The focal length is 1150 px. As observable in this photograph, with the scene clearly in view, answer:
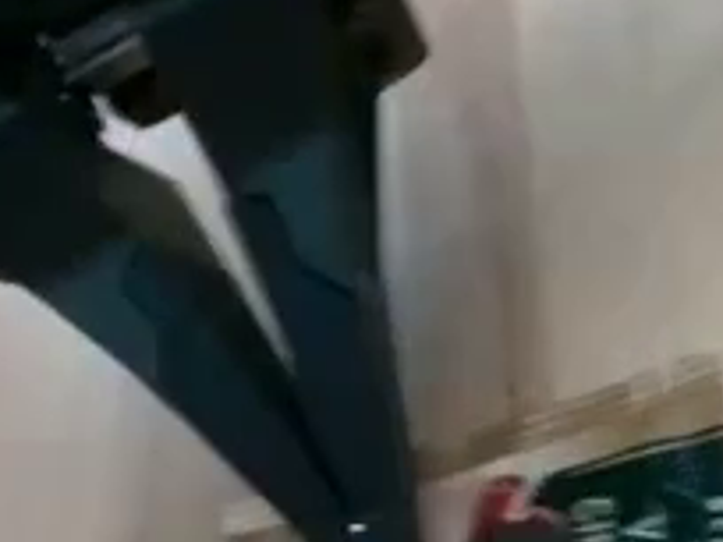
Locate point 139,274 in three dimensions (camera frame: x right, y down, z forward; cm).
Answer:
(-3.1, 0.1, 16.2)

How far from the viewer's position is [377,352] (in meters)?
0.163

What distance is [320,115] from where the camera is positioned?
16.9cm

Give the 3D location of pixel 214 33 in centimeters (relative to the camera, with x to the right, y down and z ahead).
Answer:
(-2.1, -3.3, 16.5)

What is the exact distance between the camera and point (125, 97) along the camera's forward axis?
7.00 inches

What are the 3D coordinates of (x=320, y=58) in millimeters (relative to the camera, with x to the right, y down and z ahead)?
(-6, -30, 167)

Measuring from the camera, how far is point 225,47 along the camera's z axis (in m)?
0.166

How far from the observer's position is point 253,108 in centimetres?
16.8

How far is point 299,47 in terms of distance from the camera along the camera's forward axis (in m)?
0.166

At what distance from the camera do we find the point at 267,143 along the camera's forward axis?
16.9 centimetres

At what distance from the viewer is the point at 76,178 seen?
0.159 meters

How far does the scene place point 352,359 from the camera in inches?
6.40
